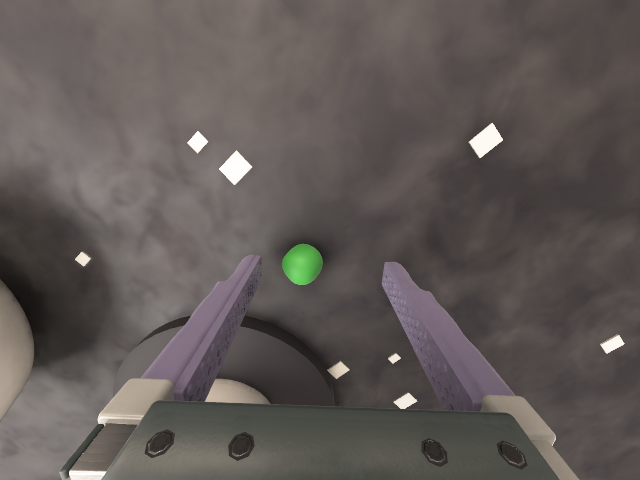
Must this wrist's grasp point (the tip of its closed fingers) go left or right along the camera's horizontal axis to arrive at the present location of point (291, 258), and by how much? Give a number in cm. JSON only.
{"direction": "left", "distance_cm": 2.0}

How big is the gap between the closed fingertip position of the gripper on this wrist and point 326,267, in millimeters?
18

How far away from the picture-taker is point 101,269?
7.31 inches

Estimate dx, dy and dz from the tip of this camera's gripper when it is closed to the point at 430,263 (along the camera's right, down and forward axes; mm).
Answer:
(79, -3, 16)

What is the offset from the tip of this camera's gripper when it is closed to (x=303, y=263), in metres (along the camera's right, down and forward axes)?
(-0.012, -0.005, -0.011)

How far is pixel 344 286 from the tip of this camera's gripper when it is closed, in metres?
0.032

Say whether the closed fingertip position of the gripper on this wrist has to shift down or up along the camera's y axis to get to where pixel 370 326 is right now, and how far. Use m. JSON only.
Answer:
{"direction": "down", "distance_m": 0.050}

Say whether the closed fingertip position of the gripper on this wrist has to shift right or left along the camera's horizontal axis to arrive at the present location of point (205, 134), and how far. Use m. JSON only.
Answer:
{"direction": "left", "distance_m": 0.073}

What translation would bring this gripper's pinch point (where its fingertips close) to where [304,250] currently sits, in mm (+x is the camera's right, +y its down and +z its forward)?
(-12, -13, -5)

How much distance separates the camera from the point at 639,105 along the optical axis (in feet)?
0.492

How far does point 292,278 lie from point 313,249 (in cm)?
2.3

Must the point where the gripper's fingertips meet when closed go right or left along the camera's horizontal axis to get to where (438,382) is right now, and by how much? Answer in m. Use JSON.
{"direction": "right", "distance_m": 0.040}

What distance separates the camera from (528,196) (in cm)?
16.7

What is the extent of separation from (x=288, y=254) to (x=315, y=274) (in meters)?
0.022

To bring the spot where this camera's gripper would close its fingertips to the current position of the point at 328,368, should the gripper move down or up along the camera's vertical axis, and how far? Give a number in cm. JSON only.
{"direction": "down", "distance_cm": 9.0}

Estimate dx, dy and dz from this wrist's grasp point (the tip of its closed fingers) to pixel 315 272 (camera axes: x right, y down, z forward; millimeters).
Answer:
(-5, 1, -5)

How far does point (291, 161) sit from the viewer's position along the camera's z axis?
161mm

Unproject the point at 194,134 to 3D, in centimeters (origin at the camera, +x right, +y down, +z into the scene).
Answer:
(-7.8, -6.6, 15.6)

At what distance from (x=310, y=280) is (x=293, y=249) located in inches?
0.92

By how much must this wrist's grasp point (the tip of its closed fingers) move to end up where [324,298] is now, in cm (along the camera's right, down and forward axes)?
(0.2, 2.5, 2.6)
